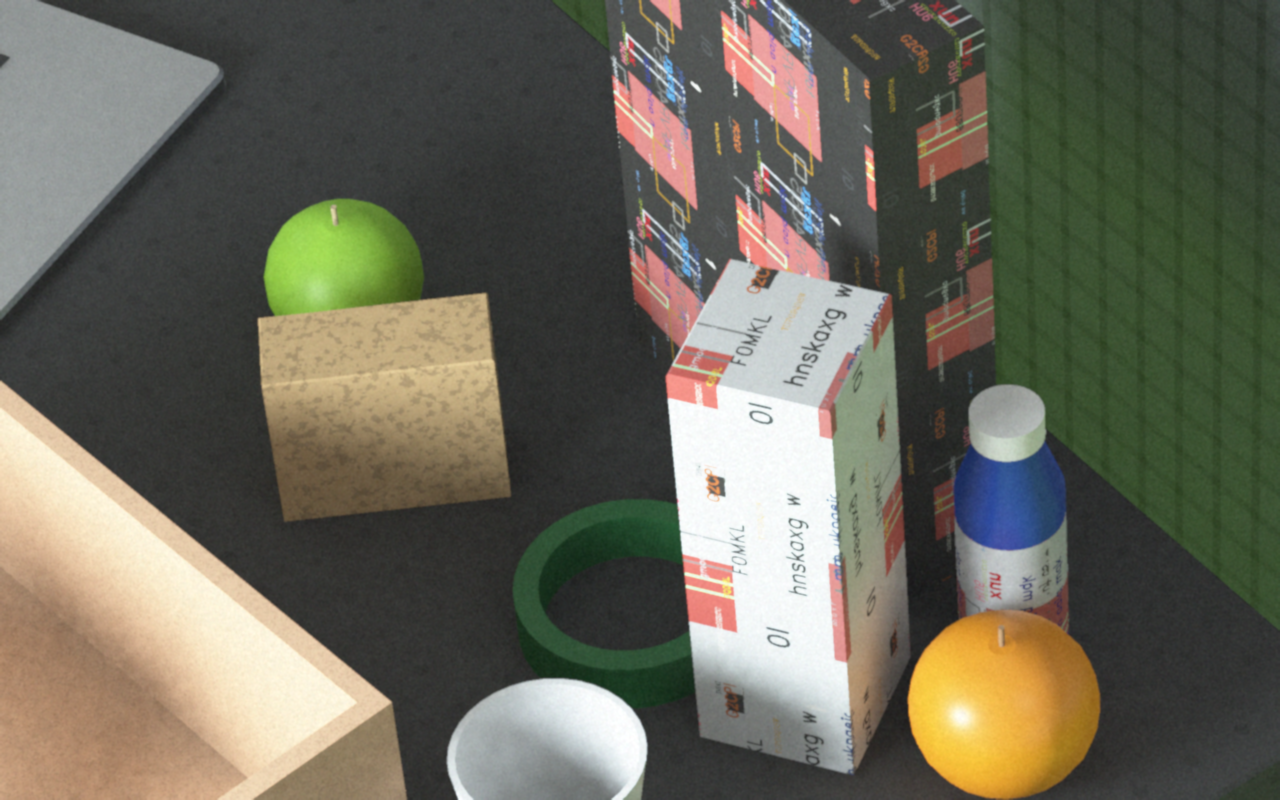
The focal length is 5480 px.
1. Checking: how far is the box seen at (822, 192) from my camera right now? Report lengths in m. Roughly is fine. Leave out the unit.
2.2
2. Tell me how far it is between the point at (443, 318) and the bottle seen at (1010, 511). Report lengths in m. Roughly is fine. Leave out the unit.
0.3
3. What's the z-distance of the bottle seen at (1010, 511) from the camera? Report lengths in m. Roughly is fine. Leave out the unit.
2.2
4. Tell me how far into the scene the point at (443, 318) sits, measured from the camera. Report lengths in m. Roughly is fine. Leave out the unit.
2.3
5. Judging from the image, how far is the point at (622, 275) from the box seen at (822, 192)? Report lengths in m. Roughly is fine. Leave out the unit.
0.3
6. How far do you reckon the point at (1210, 512) is from the point at (518, 701)? Report lengths in m. Roughly is fine. Leave out the unit.
0.5
